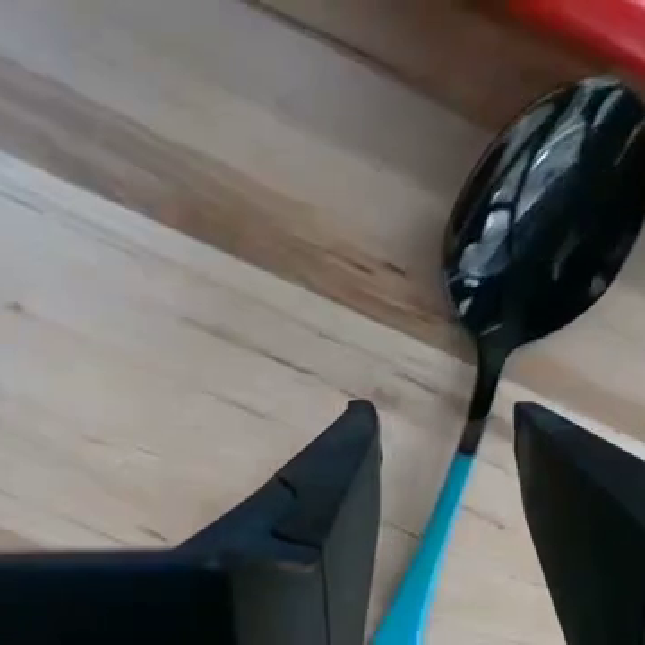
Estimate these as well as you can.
Input: If this photo were printed on thin paper, held up to a light and viewed from the back, on which side would the dark spoon seen at (x=552, y=205) be: right or left?
A) right B) left
Output: B)
Input: If the camera had to dodge the dark spoon seen at (x=552, y=205), which way should it dodge, right or left?
A) left B) right
Output: A)
Input: Calling sorted(objects, key=lambda o: o.y) on pixel coordinates with y pointing down, which is last, the dark spoon seen at (x=552, y=205) or the blue-and-white handle seen at (x=404, y=620)?
A) the dark spoon B) the blue-and-white handle
Output: B)
Input: Suppose the blue-and-white handle seen at (x=404, y=620) were placed in the dark spoon seen at (x=552, y=205)'s spot. Would it appear larger in the camera image than it does now?
A) yes B) no
Output: A)
Input: Suppose you tipped the photo onto its side so its top edge faced right. Which of the blue-and-white handle seen at (x=404, y=620) or the dark spoon seen at (x=552, y=205) would sit nearer the left edge?
A) the blue-and-white handle B) the dark spoon
Output: A)
